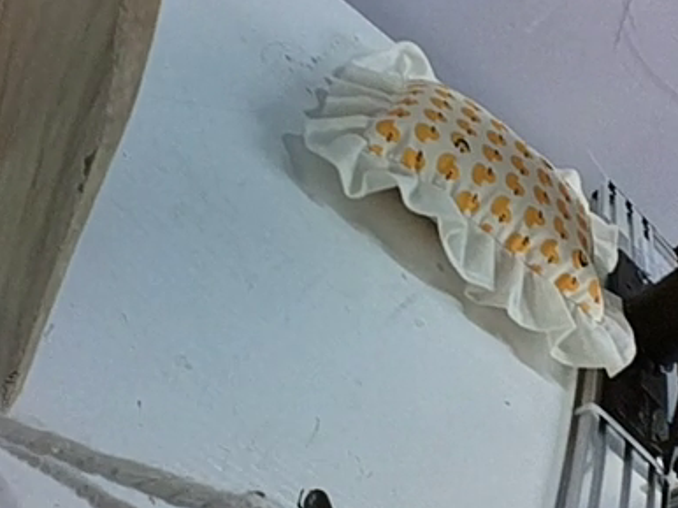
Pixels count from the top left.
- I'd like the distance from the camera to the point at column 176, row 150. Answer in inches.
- About 11.7 inches.
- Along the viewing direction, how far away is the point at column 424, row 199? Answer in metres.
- 0.329 metres.
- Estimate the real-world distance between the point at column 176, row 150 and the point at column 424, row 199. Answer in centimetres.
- Roughly 13.6 centimetres.
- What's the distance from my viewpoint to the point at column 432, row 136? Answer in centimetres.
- Looks like 35.6 centimetres.
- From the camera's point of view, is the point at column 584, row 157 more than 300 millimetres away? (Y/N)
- Y.
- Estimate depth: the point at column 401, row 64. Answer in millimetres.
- The camera is 459 millimetres from the point at column 401, row 64.
